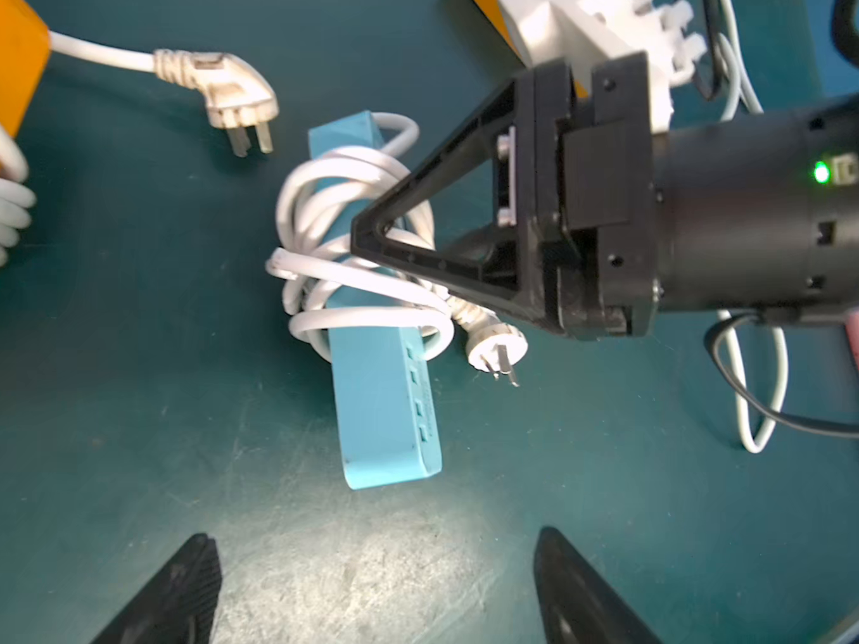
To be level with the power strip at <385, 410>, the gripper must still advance 5.6 cm.
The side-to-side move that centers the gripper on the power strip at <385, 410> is 0.4 cm right.
